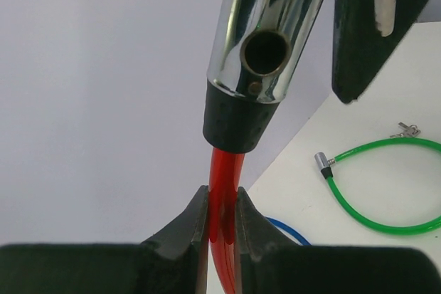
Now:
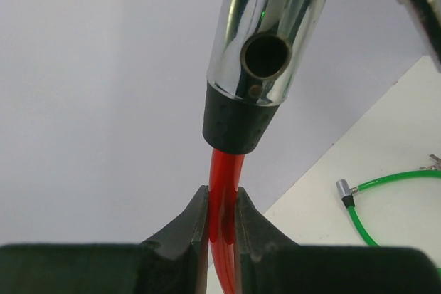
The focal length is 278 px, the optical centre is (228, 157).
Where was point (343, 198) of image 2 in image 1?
[321, 170]
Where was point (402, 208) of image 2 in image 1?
[376, 175]
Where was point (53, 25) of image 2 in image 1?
[9, 13]
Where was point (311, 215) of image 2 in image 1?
[293, 188]
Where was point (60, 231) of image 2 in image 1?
[46, 229]
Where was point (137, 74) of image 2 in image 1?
[109, 62]
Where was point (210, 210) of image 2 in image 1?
on the gripper
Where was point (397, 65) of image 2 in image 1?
hidden
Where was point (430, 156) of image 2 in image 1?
[399, 124]
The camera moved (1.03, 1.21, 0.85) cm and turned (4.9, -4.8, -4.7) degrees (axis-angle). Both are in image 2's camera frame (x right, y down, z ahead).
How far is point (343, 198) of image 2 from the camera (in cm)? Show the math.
In image 1: (321, 170)
Lens distortion: small
With the camera's turn undone = (321, 170) rotated by (-4.9, 4.8, 4.7) degrees = (346, 204)
Shift in y = 204 - 198 = 6 px, too small to triangulate
Depth by eye: about 53.1 cm
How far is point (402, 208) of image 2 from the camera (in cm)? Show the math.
In image 1: (376, 175)
Lens distortion: small
With the camera's turn undone = (376, 175) rotated by (-4.9, 4.8, 4.7) degrees = (406, 214)
Shift in y = 214 - 208 = 6 px, too small to triangulate
Depth by eye: about 46.6 cm
